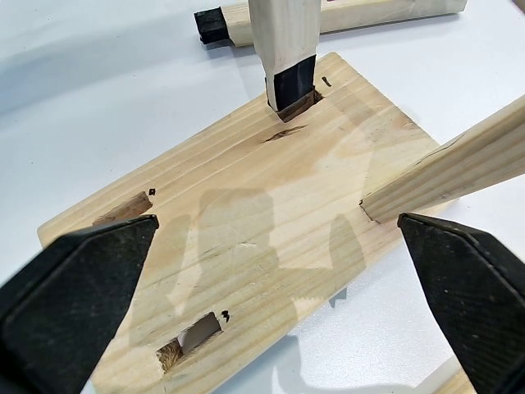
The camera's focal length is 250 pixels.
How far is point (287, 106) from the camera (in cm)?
17.0
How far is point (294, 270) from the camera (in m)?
0.139
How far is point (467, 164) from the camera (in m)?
0.090
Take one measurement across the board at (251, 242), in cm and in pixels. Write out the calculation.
Physical span ≈ 13.8 cm
Endpoints: (190, 138), (298, 321)
Span in pixels = √((298 - 190)² + (321 - 138)²) = 212 px
